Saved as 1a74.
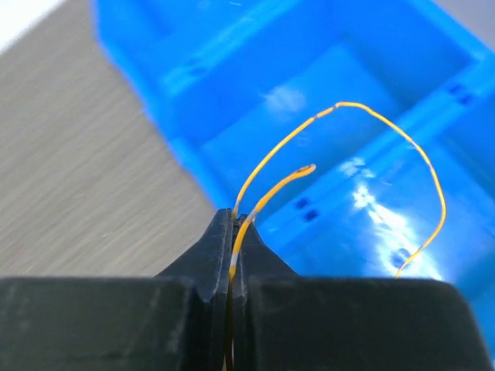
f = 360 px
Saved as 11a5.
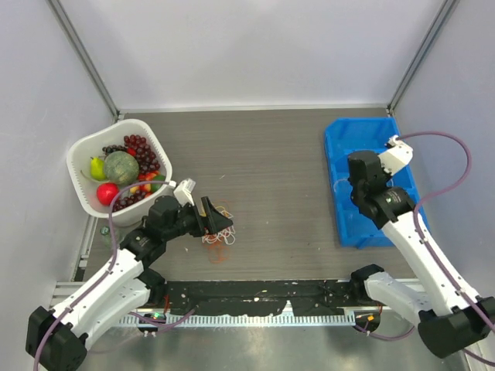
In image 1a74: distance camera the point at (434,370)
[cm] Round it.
Roughly 3 centimeters

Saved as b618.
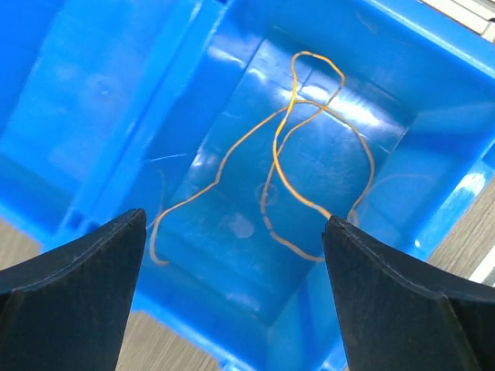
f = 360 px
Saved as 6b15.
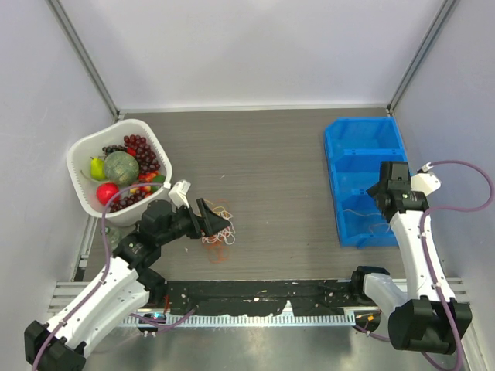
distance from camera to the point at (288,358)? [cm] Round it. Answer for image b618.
Roughly 22 centimeters

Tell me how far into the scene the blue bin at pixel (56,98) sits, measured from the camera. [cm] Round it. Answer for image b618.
Roughly 29 centimeters

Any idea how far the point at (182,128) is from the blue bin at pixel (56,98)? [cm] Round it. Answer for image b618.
Roughly 15 centimeters

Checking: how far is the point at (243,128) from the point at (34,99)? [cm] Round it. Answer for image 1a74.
Roughly 29 centimeters

